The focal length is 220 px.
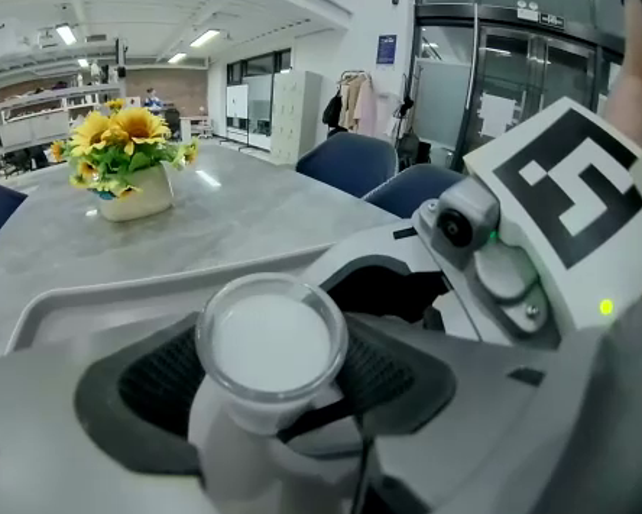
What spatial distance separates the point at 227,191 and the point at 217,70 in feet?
21.527

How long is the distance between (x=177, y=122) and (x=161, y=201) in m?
5.893

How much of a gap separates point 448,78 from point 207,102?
18.722 feet

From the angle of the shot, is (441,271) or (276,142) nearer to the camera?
(441,271)

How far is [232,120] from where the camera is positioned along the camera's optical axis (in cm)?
462.5

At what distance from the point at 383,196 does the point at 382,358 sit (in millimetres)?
475

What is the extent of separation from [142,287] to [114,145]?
7.54 inches

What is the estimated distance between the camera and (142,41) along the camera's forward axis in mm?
2087

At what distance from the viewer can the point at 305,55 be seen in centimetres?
308.1

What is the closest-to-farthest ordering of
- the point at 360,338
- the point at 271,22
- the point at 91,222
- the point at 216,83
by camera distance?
1. the point at 360,338
2. the point at 91,222
3. the point at 271,22
4. the point at 216,83

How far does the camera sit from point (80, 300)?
13.0 centimetres

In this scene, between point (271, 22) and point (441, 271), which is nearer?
point (441, 271)

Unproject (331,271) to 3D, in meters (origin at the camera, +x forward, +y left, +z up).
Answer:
(0.133, -0.007, -0.009)

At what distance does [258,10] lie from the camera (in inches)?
80.59

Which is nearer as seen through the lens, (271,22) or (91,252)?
(91,252)

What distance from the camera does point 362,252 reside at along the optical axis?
0.131m

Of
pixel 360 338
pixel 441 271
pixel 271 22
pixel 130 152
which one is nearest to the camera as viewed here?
pixel 360 338

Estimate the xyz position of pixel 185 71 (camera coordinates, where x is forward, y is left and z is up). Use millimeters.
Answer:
(3610, 3332, 4743)

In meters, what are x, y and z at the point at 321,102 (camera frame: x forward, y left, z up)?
(3.389, -0.128, 2.792)

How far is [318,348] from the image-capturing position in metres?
0.084

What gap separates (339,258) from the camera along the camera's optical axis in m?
0.136

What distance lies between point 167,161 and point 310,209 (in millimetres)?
253

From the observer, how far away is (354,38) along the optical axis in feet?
8.188
